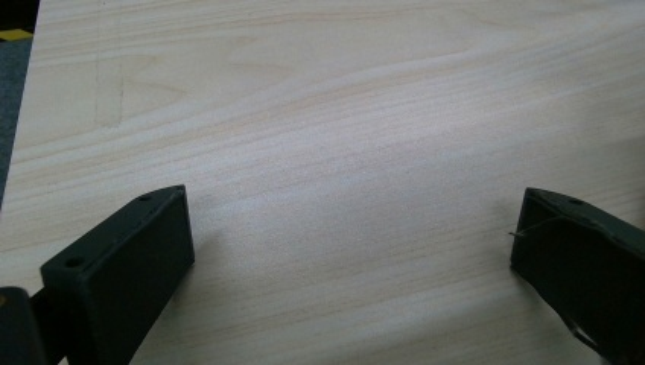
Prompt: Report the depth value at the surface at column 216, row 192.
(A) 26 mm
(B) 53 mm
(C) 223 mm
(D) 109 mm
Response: (D)

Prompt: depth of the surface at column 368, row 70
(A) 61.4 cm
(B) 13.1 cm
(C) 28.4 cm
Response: (B)

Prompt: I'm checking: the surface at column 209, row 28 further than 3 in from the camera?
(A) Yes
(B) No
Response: (A)

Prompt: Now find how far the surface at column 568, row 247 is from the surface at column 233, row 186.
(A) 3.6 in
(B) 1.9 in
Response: (A)

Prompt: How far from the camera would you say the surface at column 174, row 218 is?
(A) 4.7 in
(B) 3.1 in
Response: (B)

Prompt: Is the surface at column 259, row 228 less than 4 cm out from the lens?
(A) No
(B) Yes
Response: (A)

